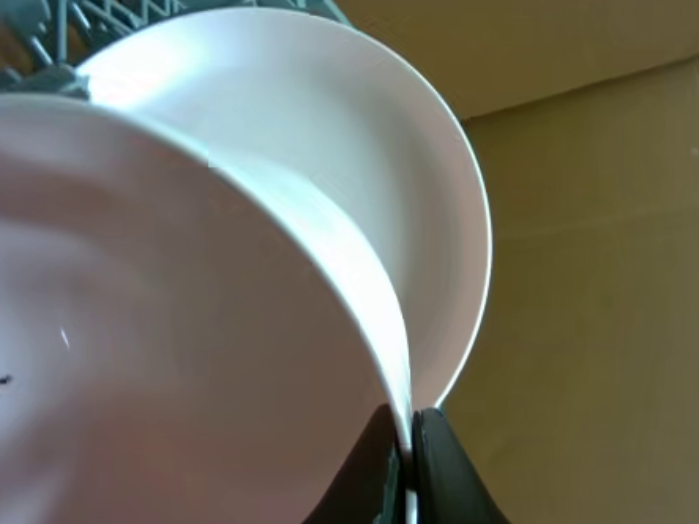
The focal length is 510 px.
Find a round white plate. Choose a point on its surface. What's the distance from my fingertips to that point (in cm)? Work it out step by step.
Where the fingertips would meet: at (404, 435), depth: about 9.5 cm
Round white plate: at (269, 81), depth: about 21.3 cm
Ahead = object depth - fingertip depth = 21.3 - 9.5 = 11.8 cm
Right of the fingertips: about -5.7 cm
Down from the fingertips: about -10.4 cm
Straight-line distance = sqrt(ahead^2 + right^2 + down^2) = sqrt(11.8^2 + (-5.7)^2 + (-10.4)^2) = 16.7 cm
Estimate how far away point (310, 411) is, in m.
0.13
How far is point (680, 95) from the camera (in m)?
0.66
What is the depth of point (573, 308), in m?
0.65
